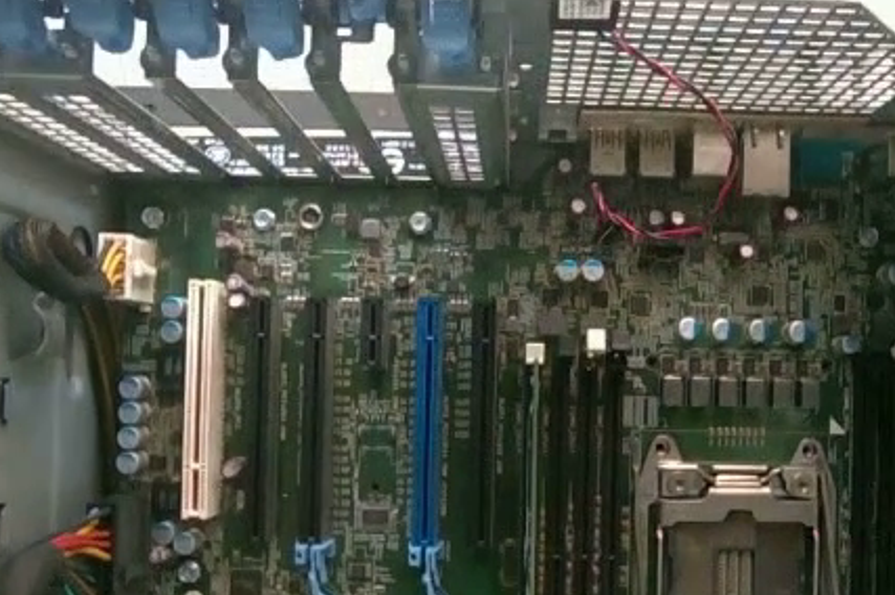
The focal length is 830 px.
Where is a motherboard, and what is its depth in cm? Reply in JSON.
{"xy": [514, 461], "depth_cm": 31.3}
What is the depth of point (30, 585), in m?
0.245
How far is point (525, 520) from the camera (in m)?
0.311
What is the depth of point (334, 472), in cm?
31.1
